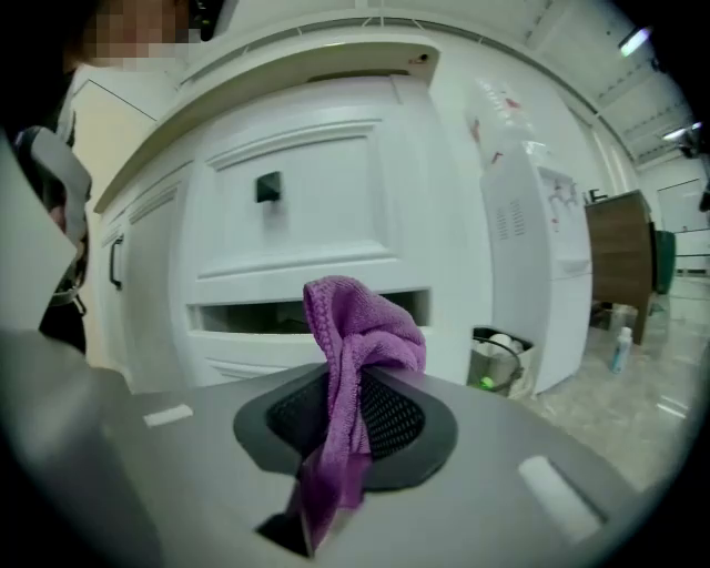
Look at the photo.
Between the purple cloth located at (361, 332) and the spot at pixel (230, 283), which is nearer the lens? The purple cloth located at (361, 332).
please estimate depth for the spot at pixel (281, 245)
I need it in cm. 15.9 cm.
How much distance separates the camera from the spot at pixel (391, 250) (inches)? 6.0 in.
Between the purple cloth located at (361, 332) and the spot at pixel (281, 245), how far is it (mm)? 119 mm.
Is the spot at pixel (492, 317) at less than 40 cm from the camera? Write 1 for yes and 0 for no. 0
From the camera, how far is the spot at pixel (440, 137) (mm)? 148 mm.
